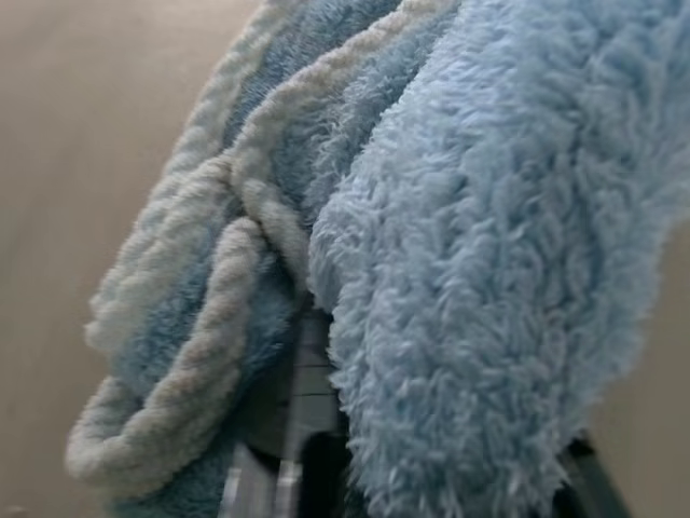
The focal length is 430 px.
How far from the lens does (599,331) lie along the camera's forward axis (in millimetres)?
58

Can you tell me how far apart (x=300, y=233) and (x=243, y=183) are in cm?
1.7

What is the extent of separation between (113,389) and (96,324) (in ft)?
0.041

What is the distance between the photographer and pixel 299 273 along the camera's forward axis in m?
0.078

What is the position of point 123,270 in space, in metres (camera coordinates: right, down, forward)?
(-0.042, 0.002, 0.082)

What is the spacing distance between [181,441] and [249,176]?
0.051 metres

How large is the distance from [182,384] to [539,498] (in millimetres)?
55

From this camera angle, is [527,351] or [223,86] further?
[223,86]

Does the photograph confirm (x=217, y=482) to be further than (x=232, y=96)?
No

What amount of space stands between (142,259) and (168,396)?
27mm

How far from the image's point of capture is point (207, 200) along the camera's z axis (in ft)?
0.281

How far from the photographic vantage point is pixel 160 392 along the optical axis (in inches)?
2.78

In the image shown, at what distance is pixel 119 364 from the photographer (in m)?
0.078

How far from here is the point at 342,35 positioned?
0.326ft

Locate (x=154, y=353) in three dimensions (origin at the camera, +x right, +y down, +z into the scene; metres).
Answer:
(-0.034, 0.017, 0.077)

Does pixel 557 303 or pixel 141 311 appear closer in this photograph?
pixel 557 303

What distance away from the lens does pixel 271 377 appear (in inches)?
2.81

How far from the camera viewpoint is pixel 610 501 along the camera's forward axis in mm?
54

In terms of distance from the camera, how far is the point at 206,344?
7.1 centimetres

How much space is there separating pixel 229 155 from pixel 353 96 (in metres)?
0.029

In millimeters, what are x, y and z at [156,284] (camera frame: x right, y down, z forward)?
(-35, 5, 79)
